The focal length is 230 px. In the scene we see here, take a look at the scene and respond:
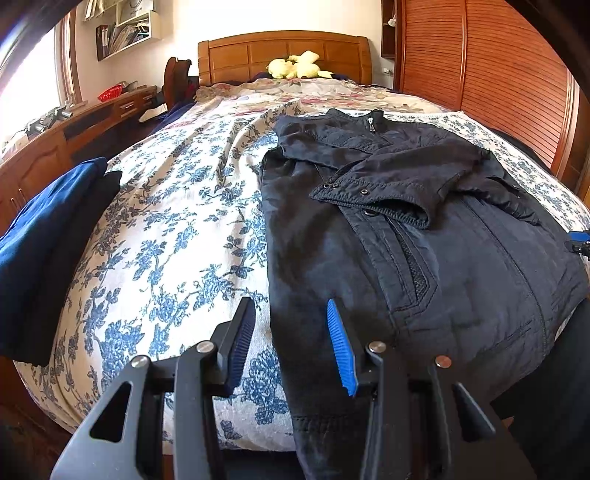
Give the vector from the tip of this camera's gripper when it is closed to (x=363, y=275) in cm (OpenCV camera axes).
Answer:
(4.7, -1.5, 1.3)

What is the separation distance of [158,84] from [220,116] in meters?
1.470

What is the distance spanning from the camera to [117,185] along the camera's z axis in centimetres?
31.1

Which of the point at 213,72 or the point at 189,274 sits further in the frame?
the point at 213,72

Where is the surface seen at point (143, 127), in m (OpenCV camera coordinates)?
(-0.915, -0.720, 1.023)

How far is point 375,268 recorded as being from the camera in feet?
0.482

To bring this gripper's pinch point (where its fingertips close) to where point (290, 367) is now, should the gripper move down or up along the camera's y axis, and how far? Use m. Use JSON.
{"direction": "down", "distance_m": 0.029}

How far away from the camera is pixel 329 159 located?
0.312m

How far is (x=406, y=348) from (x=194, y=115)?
3.363 ft

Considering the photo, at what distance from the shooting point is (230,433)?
3.43 inches

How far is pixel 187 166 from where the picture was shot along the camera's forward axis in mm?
360

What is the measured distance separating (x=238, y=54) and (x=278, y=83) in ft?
1.784

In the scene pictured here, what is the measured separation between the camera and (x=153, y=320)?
0.131 m

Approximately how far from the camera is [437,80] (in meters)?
0.909

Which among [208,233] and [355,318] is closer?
[355,318]

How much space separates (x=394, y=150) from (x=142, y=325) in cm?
41.9

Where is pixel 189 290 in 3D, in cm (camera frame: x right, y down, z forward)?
(-7.4, 3.2, 14.9)

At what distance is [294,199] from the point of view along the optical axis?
0.230 meters

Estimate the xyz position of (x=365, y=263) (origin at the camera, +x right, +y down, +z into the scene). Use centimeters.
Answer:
(5.1, 1.3, 15.3)

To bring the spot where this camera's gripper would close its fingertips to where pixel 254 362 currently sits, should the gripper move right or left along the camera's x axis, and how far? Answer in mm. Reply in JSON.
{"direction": "left", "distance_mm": 21}

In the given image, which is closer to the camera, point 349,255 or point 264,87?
point 349,255

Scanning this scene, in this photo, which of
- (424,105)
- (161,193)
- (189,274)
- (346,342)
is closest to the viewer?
(346,342)

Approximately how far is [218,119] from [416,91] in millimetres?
1425

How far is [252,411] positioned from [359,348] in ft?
0.233

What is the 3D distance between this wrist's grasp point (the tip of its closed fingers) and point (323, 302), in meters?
0.018

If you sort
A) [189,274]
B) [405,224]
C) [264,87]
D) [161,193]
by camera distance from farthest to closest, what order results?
[264,87]
[161,193]
[405,224]
[189,274]

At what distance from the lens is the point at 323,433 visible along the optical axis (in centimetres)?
8.1
